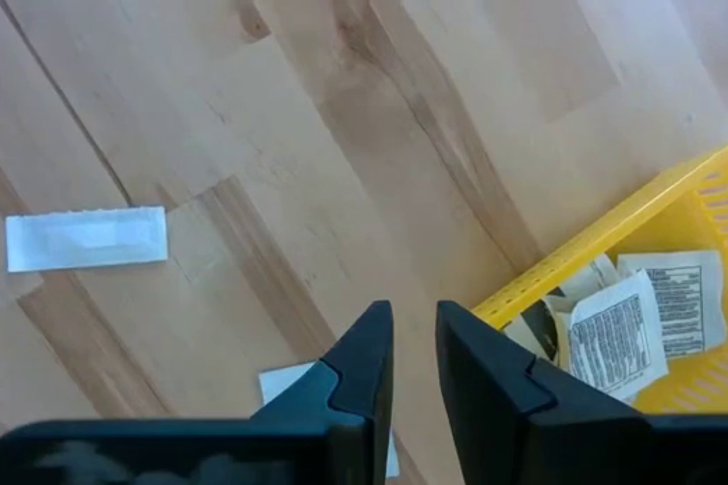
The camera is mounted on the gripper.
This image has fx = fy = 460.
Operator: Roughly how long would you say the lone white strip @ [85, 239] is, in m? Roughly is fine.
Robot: 0.06m.
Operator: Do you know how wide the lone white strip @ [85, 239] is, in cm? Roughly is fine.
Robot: 2cm.
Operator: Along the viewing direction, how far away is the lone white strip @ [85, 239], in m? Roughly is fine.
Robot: 0.18m.
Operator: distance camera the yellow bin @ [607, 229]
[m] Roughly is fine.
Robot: 0.16m.
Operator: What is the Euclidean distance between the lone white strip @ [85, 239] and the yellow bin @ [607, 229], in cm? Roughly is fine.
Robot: 20cm.
